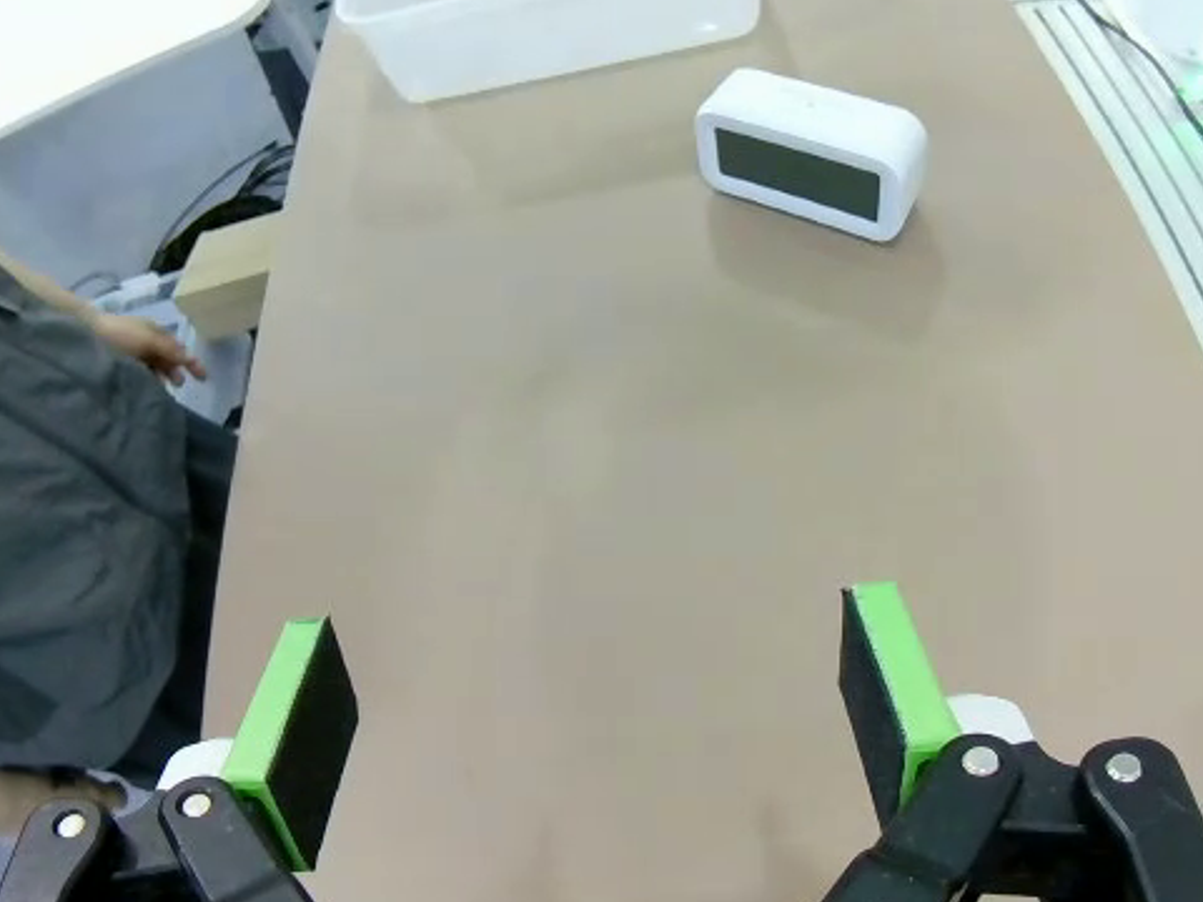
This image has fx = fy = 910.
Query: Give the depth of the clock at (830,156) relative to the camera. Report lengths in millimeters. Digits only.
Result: 503
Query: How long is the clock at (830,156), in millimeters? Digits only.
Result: 142
